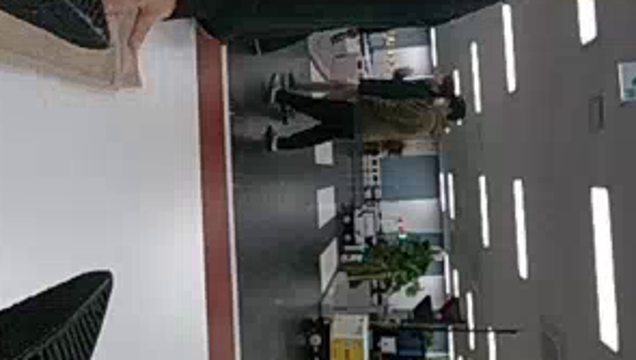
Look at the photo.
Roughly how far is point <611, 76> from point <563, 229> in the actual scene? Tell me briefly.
My estimate is 1.78m.
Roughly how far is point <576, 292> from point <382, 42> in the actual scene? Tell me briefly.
My estimate is 5.43m.
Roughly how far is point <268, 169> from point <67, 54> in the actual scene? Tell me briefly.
My estimate is 3.84m.
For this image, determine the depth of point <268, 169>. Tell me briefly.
The depth is 4.22m.
